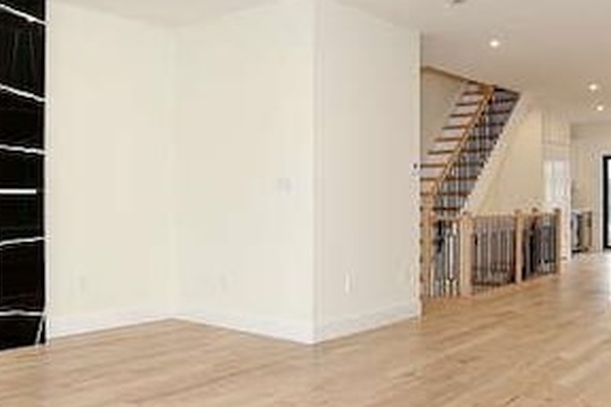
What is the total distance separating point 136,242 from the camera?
20.4 ft

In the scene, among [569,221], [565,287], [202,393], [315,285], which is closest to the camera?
[202,393]

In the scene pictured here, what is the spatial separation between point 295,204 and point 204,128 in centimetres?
131

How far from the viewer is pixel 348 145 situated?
5.88m

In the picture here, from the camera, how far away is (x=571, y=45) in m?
7.68

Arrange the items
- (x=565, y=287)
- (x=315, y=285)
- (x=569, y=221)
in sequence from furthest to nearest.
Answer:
(x=569, y=221), (x=565, y=287), (x=315, y=285)

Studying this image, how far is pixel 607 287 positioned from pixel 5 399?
777cm

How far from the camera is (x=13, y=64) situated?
203 inches

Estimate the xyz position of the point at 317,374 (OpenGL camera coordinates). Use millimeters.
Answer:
(63, -1140, -4485)

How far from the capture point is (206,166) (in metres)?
6.26

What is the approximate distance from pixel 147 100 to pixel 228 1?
132 centimetres

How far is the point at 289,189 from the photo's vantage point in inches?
222

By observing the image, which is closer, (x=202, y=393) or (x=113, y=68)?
(x=202, y=393)

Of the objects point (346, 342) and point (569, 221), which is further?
point (569, 221)

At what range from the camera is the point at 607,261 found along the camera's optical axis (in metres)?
12.4

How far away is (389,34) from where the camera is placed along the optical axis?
6.42 meters

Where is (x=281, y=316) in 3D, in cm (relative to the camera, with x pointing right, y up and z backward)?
(-22, -96, -567)

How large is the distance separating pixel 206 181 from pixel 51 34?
1889mm

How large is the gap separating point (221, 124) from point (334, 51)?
1.23 meters

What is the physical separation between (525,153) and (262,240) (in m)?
7.12

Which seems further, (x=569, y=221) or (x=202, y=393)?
(x=569, y=221)

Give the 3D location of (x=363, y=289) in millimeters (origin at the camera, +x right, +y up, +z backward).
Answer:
(501, -771, -6070)

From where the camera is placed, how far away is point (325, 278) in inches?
221
